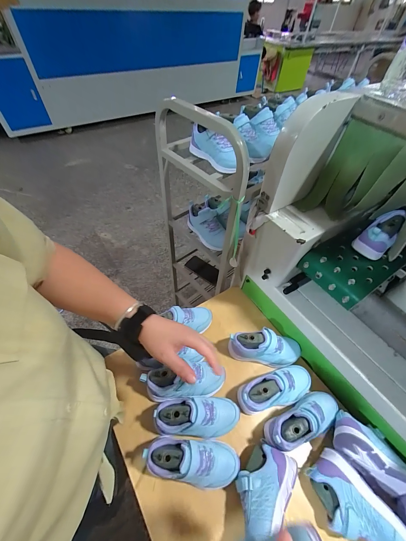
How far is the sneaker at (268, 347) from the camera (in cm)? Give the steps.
Opposite edges: (228, 339), (300, 355)
True size across the view ≈ 18.8 cm
Size in the image = sqrt((300 - 228)^2 + (355 - 339)^2) = 74 px
Focal length ≈ 220 px
Depth = focal length * true size / size in the image = 220 * 18.8 / 74 = 55.9 cm
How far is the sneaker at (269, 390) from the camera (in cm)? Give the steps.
Opposite edges: (237, 400), (311, 380)
True size across the view ≈ 17.6 cm
Size in the image = sqrt((311 - 237)^2 + (400 - 380)^2) = 77 px
Depth = focal length * true size / size in the image = 220 * 17.6 / 77 = 50.3 cm
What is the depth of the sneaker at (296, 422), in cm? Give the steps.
Opposite edges: (267, 443), (334, 398)
True size across the view ≈ 17.3 cm
Size in the image = sqrt((334 - 267)^2 + (443 - 398)^2) = 81 px
Depth = focal length * true size / size in the image = 220 * 17.3 / 81 = 47.0 cm
